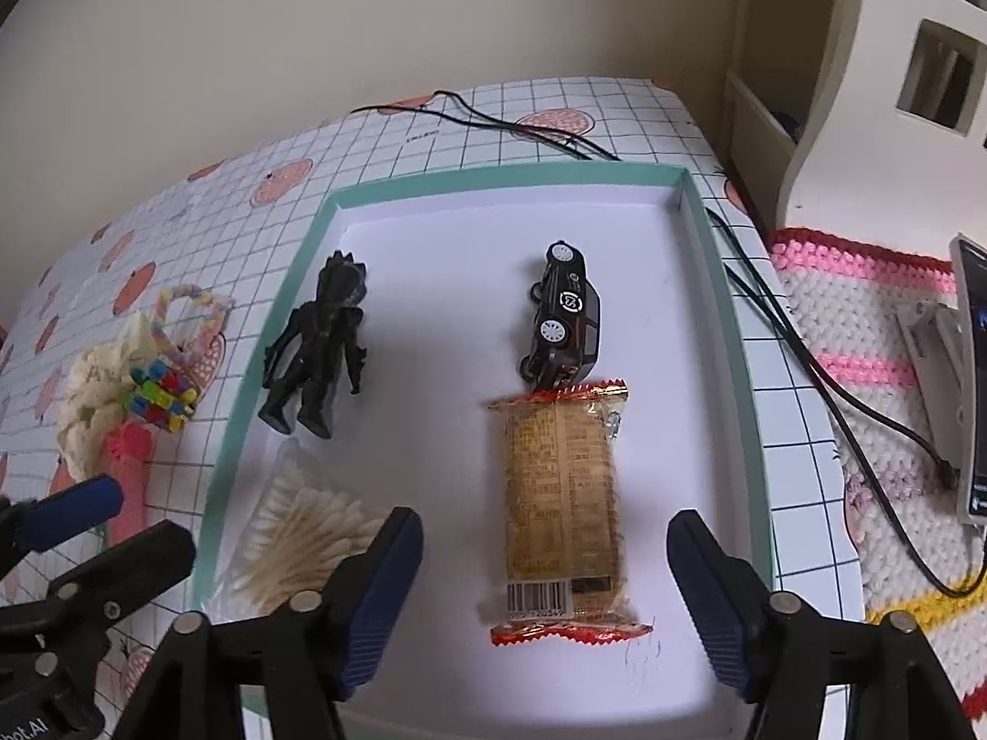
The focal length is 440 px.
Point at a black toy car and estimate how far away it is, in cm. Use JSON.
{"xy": [566, 331], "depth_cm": 17.1}
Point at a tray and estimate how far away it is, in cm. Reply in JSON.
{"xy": [451, 247], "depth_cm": 24.0}
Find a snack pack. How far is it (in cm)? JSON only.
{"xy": [562, 524], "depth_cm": 14.3}
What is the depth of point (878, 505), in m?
0.161
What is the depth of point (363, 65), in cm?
35.4
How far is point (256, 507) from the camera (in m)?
0.159
